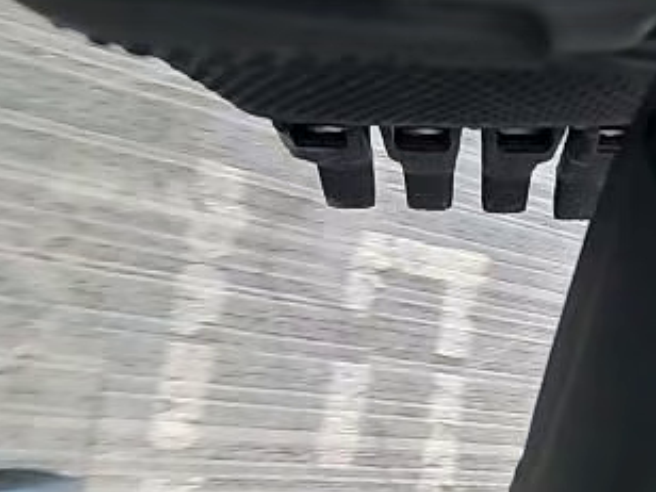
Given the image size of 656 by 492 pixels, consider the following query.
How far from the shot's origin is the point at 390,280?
717 millimetres

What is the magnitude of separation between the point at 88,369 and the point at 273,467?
7.43 inches

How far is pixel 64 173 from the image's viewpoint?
62.9 centimetres

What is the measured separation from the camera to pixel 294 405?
2.154 feet

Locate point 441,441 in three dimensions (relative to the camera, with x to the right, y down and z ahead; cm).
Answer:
(12.8, 22.4, 70.3)

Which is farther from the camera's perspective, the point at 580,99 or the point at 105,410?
the point at 105,410

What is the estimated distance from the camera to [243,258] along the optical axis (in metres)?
0.666

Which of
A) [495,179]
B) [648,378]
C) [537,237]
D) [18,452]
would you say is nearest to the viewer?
[648,378]

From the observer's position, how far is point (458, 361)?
0.731 m

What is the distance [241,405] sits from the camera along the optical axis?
2.101 ft

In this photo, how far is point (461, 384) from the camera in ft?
2.383

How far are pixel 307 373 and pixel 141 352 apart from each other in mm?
155

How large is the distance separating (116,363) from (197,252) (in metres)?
0.123

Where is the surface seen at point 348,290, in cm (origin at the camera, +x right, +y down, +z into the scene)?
(2.3, 4.8, 69.8)

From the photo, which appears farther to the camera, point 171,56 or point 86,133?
point 86,133

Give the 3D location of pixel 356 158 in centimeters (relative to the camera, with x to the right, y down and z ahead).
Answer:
(0.6, -1.8, 13.8)

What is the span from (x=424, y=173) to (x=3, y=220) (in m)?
0.543

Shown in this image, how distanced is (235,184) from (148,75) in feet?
0.402

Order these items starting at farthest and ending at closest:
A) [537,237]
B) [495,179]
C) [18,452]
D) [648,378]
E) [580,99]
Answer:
1. [537,237]
2. [18,452]
3. [495,179]
4. [580,99]
5. [648,378]

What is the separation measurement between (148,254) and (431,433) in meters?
0.348

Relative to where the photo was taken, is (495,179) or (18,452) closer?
(495,179)

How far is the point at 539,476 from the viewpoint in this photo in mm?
62

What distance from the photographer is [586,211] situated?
0.420 feet
